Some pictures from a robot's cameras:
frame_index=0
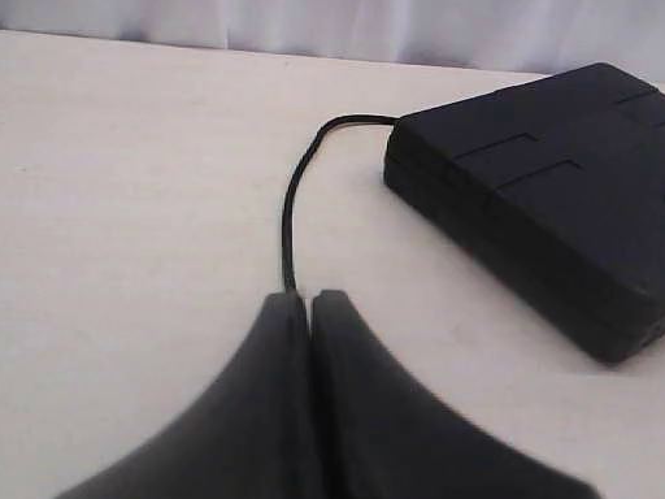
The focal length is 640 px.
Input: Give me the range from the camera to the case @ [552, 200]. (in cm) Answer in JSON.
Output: {"value_cm": 39}
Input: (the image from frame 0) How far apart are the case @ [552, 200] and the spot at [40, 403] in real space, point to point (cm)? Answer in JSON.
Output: {"value_cm": 30}
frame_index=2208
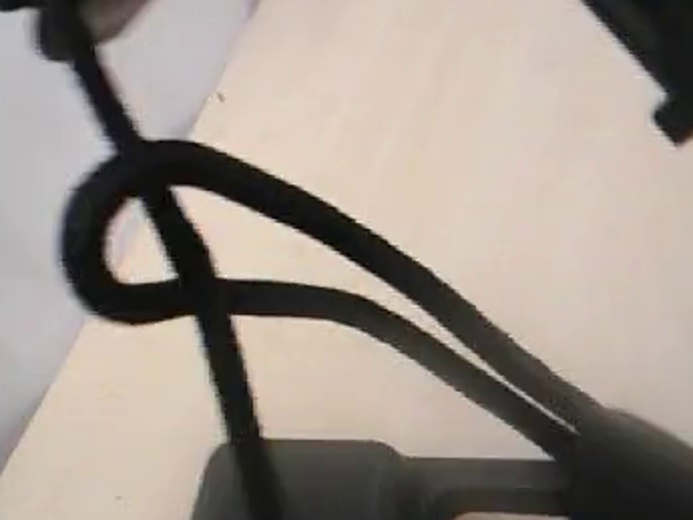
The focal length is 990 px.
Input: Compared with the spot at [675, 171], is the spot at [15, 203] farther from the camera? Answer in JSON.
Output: {"value": true}
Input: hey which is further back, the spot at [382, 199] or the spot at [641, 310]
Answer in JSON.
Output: {"value": "spot at [382, 199]"}
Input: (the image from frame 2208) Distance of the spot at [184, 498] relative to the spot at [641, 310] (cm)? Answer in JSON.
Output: {"value_cm": 23}
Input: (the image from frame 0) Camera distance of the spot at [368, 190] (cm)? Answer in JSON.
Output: {"value_cm": 48}
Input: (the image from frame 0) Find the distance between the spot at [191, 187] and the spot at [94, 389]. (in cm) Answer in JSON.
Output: {"value_cm": 18}
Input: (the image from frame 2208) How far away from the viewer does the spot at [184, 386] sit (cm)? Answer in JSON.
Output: {"value_cm": 52}
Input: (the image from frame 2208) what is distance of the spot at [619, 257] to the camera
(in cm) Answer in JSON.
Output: {"value_cm": 44}
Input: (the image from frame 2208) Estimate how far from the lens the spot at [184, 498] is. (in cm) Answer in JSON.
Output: {"value_cm": 47}
